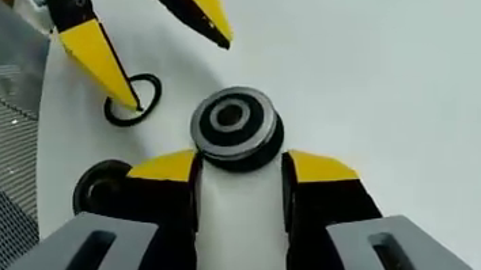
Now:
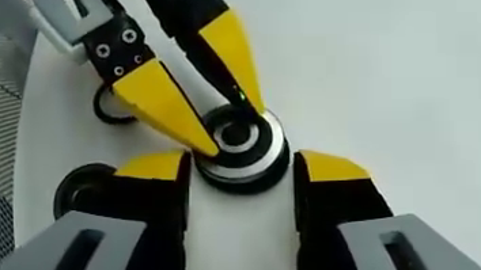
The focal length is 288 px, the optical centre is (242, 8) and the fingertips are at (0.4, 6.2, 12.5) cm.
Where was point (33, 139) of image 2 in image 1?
[51, 144]
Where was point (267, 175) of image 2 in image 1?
[258, 151]
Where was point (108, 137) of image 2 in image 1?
[119, 139]
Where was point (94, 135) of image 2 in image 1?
[106, 137]
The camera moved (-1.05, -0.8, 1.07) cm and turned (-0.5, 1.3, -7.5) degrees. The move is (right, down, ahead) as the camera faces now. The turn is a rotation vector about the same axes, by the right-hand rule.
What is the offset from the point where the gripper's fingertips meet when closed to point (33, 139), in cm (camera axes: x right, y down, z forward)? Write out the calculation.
Same point in image 1: (51, 144)
Lens distortion: too large to triangulate
Depth by eye ≈ 13.5 cm
Right of the camera ≈ -13.6 cm
Down from the camera ≈ 8.5 cm
Offset = (right, down, depth) − fingertips = (-13.6, 8.5, 13.5) − (0.4, 6.2, 12.5) = (-14.0, 2.3, 1.0) cm
Between the fingers? no
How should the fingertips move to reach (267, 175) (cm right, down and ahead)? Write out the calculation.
Same point in image 1: (258, 151)
Lens distortion: too large to triangulate
Depth by eye ≈ 10.8 cm
Right of the camera ≈ 1.0 cm
Down from the camera ≈ 7.2 cm
Offset = (right, down, depth) − fingertips = (1.0, 7.2, 10.8) − (0.4, 6.2, 12.5) = (0.6, 1.0, -1.7) cm
Between the fingers? yes
